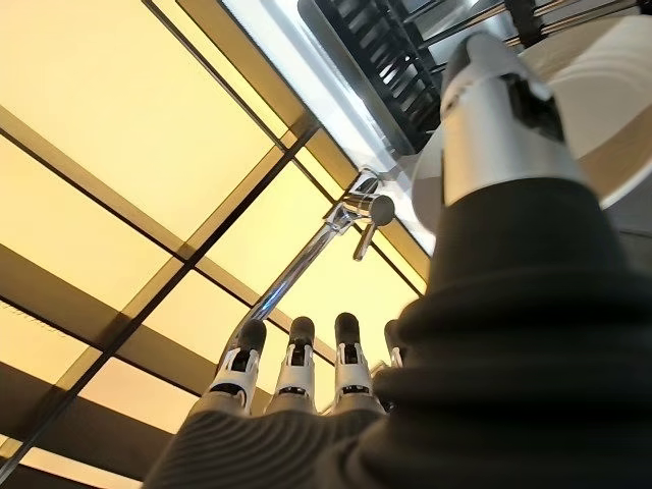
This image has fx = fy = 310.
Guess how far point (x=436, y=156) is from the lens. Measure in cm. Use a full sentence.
The camera is separated from point (x=436, y=156) by 32.2 centimeters.
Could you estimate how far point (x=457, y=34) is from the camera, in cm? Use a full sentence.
Measured from the camera, point (x=457, y=34) is 33.7 centimeters away.
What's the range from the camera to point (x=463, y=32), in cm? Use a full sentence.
The depth at point (x=463, y=32) is 33.1 centimeters.
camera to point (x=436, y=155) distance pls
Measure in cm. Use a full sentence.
In camera coordinates, point (x=436, y=155) has a depth of 32.2 centimeters.
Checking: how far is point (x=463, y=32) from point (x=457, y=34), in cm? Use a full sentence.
A straight line from point (x=463, y=32) to point (x=457, y=34) would be 0.7 centimeters long.
